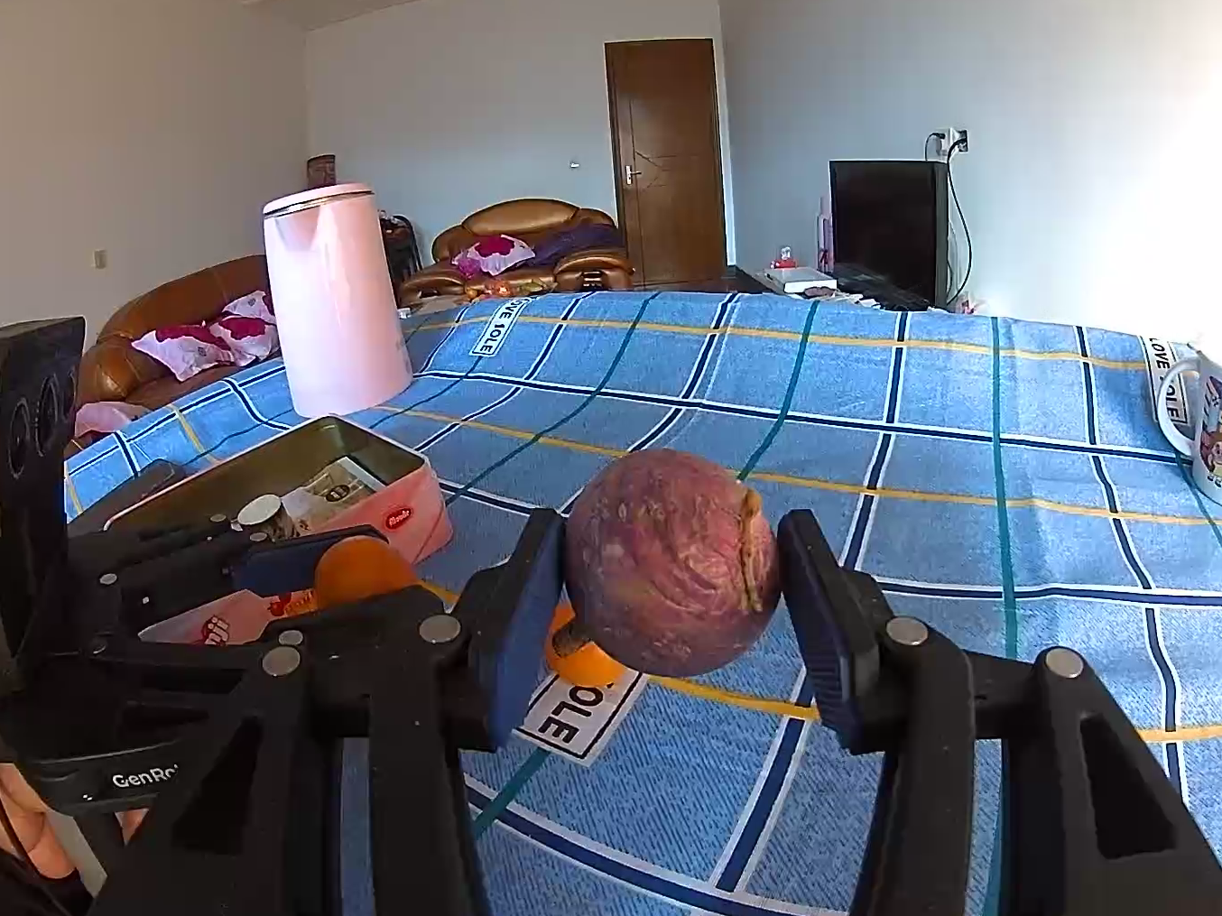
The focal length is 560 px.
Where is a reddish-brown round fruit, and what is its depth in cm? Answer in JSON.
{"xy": [673, 582], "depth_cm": 9.4}
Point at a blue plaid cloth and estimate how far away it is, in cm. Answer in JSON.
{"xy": [995, 467], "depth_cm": 30.2}
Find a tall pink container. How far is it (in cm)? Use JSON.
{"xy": [337, 325], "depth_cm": 45.2}
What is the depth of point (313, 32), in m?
3.307
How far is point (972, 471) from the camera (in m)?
0.302
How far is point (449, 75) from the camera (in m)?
3.717
